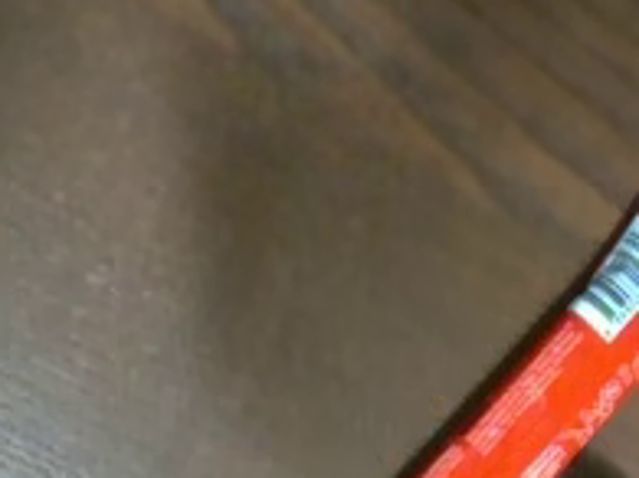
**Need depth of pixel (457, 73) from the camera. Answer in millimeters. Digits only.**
275

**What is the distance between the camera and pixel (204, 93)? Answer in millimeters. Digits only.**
265

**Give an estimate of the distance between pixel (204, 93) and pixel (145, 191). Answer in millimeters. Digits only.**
28

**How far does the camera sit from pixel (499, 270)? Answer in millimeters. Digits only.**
272

